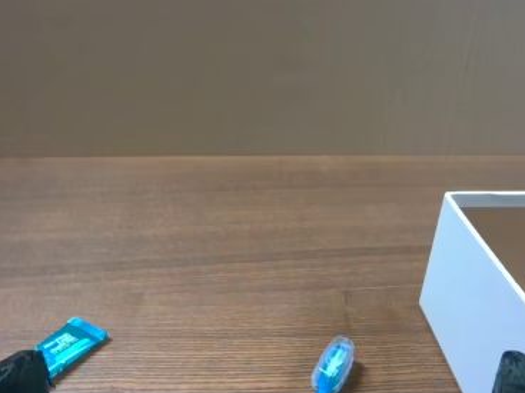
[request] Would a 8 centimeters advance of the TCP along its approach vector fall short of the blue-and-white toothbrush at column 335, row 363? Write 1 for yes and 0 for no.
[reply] 1
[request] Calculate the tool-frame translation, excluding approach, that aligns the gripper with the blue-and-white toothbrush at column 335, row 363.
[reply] right by 3.9 centimeters, down by 14.3 centimeters
